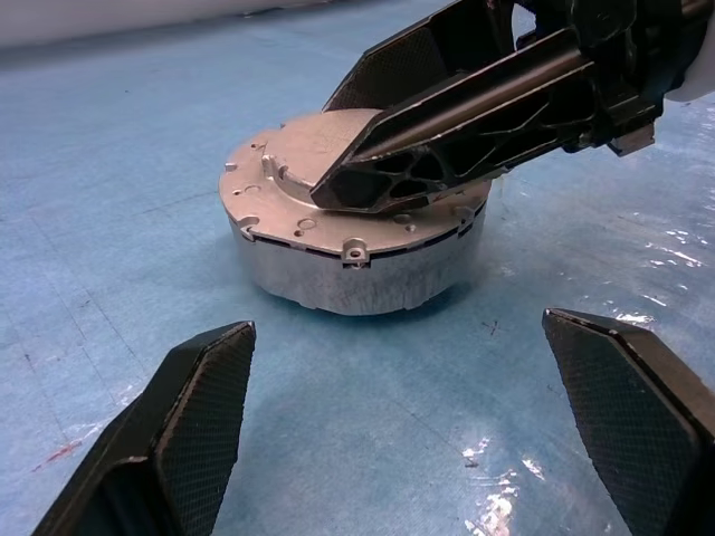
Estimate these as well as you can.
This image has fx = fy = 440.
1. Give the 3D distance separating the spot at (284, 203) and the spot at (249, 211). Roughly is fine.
Close to 1cm.
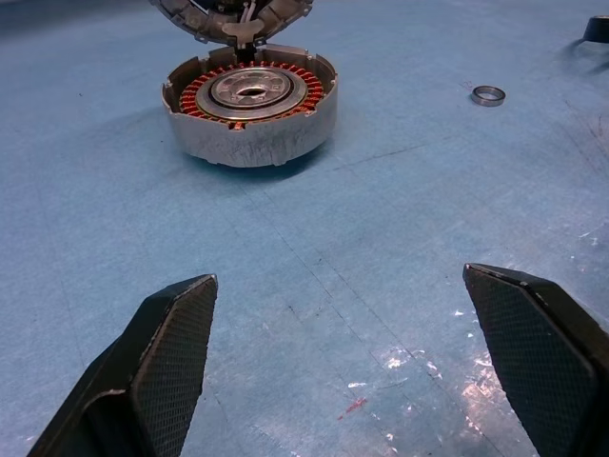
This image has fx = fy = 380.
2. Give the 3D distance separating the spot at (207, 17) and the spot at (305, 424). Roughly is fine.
Close to 21cm.
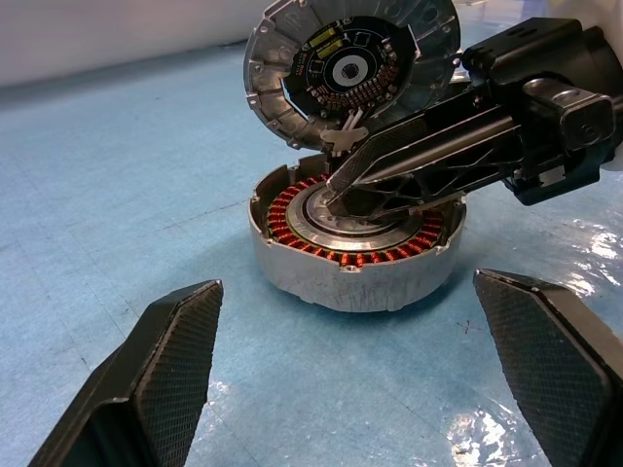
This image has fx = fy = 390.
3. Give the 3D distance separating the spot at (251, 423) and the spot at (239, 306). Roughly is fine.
Close to 5cm.
